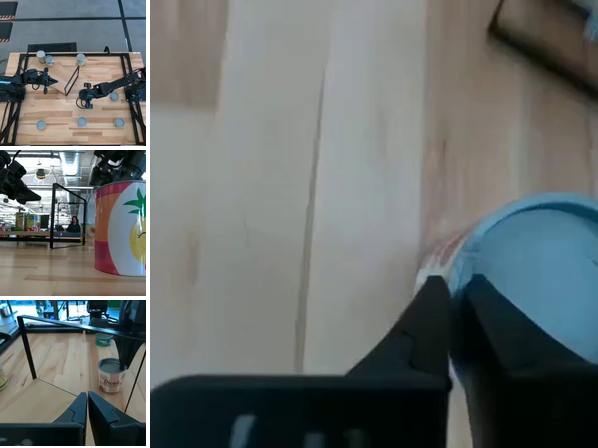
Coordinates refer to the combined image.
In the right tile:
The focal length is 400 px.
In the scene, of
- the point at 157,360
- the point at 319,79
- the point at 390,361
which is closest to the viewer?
the point at 390,361

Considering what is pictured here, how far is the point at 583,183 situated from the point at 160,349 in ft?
0.607

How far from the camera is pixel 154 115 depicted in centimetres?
17.4

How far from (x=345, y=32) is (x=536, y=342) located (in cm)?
16.2

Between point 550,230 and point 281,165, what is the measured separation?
0.111 m

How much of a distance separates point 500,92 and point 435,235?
0.239 feet

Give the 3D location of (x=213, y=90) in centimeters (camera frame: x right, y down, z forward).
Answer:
(-6.8, -5.7, 17.6)

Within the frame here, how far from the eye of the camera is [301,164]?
170 mm

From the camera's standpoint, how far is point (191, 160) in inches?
6.71

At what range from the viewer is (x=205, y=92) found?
0.176m

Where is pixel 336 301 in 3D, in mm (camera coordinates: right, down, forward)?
(-15, 31, 160)

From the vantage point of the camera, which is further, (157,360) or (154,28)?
(154,28)

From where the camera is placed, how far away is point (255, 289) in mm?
161

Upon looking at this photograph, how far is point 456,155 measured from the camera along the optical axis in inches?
6.73

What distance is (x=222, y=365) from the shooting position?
0.513ft

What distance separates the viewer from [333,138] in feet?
0.565

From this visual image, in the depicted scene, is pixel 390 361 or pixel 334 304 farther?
pixel 334 304
